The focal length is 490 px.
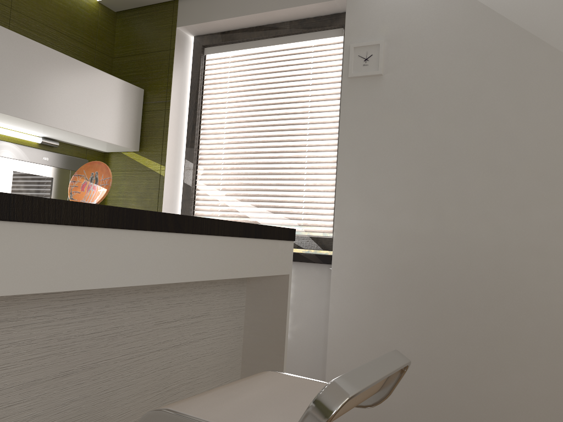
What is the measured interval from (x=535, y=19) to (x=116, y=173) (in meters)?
2.68

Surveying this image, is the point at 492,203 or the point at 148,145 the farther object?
the point at 148,145

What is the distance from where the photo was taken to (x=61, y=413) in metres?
1.30

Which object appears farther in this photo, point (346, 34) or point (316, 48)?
point (316, 48)

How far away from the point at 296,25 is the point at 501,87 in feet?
4.50

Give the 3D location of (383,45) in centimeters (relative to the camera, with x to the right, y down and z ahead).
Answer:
(53, -85, 251)

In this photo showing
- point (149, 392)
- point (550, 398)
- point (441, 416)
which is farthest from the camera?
point (441, 416)

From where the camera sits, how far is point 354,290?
98.2 inches

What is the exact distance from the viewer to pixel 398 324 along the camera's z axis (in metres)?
2.38

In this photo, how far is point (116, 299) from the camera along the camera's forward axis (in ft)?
4.79

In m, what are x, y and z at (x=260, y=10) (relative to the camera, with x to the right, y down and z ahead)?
(-0.13, -1.25, 3.02)

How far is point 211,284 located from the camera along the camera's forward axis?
1.91 meters

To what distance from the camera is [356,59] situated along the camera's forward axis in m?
2.58

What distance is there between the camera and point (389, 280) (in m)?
2.42

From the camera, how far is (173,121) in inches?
130

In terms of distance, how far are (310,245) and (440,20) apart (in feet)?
4.58

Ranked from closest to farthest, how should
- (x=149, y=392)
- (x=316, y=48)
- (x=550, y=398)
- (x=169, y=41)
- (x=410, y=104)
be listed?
(x=149, y=392) → (x=550, y=398) → (x=410, y=104) → (x=169, y=41) → (x=316, y=48)

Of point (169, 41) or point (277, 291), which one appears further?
point (169, 41)

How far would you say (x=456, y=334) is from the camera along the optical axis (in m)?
2.26

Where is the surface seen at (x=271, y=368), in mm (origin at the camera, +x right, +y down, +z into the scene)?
(-43, 669, 2070)

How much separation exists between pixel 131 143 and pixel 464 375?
243 cm

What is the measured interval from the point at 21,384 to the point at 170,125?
7.62ft

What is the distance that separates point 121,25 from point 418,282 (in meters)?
2.75
